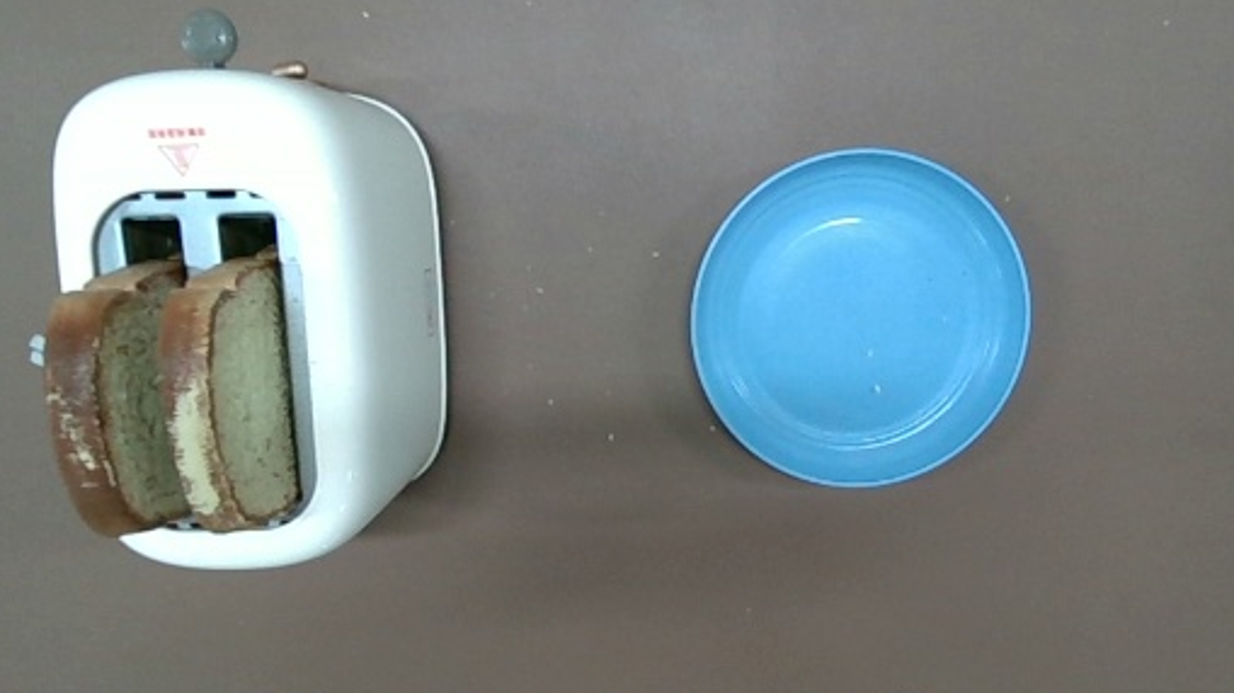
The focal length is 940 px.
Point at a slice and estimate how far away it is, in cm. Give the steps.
Location: (105, 325)
Opposite edges: (113, 273), (116, 534)
Apparent size = sqrt((116 - 113)**2 + (534 - 273)**2) = 261 px
Actual size ~ 10.3 cm
Depth = focal length * actual size / apparent size = 940 * 10.3 / 261 = 37.1 cm
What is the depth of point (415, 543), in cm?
59.1
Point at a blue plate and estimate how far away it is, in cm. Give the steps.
Location: (859, 325)
Opposite edges: (692, 317), (1029, 317)
Apparent size = 1029 - 692 = 337 px
Actual size ~ 19.8 cm
Depth = focal length * actual size / apparent size = 940 * 19.8 / 337 = 55.2 cm
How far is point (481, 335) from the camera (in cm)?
57.0
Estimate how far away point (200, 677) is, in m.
0.605
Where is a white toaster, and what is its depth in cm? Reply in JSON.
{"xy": [207, 163], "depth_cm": 39.4}
